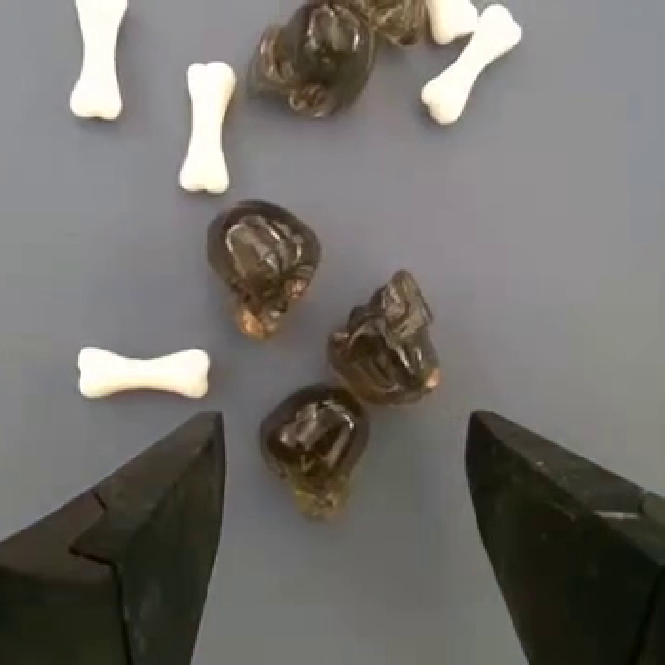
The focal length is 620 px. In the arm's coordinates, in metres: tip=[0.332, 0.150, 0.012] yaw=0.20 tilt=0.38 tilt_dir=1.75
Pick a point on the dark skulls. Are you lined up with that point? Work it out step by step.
Dark skulls: pixel (315, 449)
Going straight down, the gripper lands at: (349, 445)
Offset right in the picture ≈ -0.006 m
Offset up in the picture ≈ -0.001 m
Picture right, in the arm's axes = (cos(yaw), sin(yaw)) = (cos(0.20), sin(0.20)) = (0.980, 0.199)
Picture up, in the arm's axes = (-sin(yaw), cos(yaw)) = (-0.199, 0.980)
Move = offset right * picture right + offset up * picture up = -0.006 * (0.980, 0.199) + (-0.001) * (-0.199, 0.980) = (-0.006, -0.002) m
New position = tip + move = (0.332, 0.150) + (-0.006, -0.002) = (0.326, 0.148) m
Distance to move = sqrt((-0.006)^2 + (-0.002)^2) = 0.006 m
Lined up (within 0.02 m)? 0.006 < 0.02, so yes
